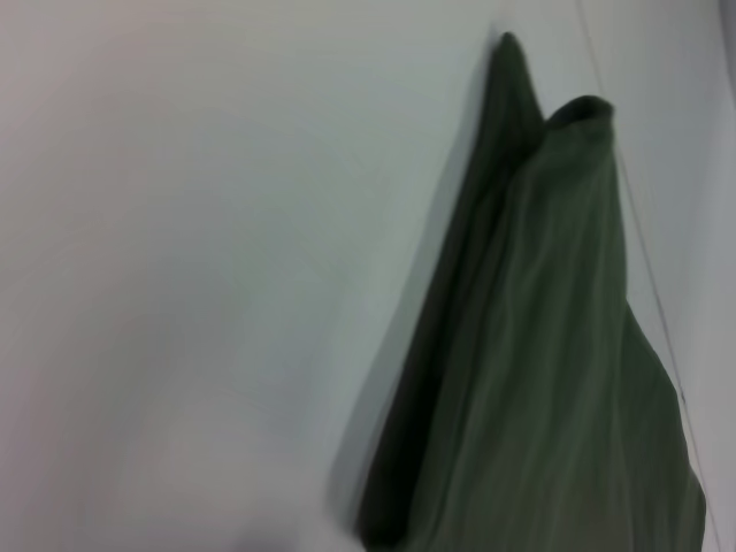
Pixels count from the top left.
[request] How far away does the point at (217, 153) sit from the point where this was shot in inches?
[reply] about 6.5 inches
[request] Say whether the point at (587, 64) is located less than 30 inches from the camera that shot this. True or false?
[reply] true
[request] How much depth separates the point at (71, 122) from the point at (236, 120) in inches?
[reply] about 1.5 inches
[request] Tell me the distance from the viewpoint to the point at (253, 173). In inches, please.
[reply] about 6.9 inches
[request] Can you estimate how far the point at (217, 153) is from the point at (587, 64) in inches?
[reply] about 12.5 inches
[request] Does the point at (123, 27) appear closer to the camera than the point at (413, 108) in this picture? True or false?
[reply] true
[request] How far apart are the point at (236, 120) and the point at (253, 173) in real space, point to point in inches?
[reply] about 0.5 inches
